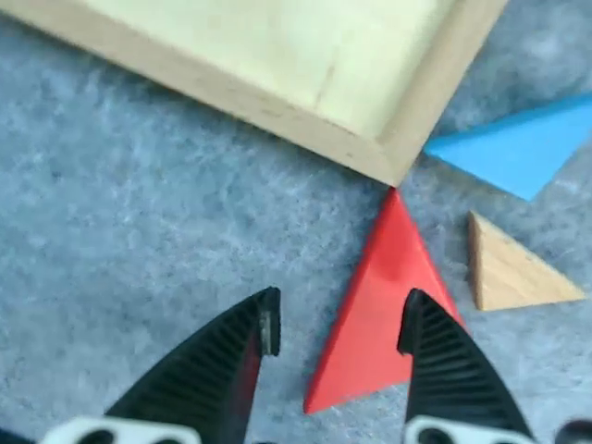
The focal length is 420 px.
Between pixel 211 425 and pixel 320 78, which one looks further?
pixel 320 78

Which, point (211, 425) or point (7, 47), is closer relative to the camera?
point (211, 425)

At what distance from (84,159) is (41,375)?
92mm

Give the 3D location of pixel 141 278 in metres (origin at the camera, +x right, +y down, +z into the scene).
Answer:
(-0.055, 0.019, 0.140)

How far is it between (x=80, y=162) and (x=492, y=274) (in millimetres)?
128

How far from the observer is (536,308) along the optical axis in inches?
5.57

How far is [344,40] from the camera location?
4.18 inches

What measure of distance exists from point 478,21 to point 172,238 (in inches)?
4.10

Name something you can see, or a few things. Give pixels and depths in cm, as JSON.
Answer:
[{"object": "red triangle", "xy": [374, 304], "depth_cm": 13.7}]

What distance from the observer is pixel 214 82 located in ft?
0.352

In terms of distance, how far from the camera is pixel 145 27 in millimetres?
105

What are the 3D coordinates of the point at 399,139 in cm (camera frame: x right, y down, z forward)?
(2.4, -2.2, 11.0)

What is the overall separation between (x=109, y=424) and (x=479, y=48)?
112 millimetres

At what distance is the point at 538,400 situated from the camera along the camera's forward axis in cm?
16.0

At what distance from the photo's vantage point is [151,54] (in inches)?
4.13

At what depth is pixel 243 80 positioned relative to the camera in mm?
108

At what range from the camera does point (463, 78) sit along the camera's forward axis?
111 mm

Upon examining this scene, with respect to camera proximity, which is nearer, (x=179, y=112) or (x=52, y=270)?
(x=179, y=112)
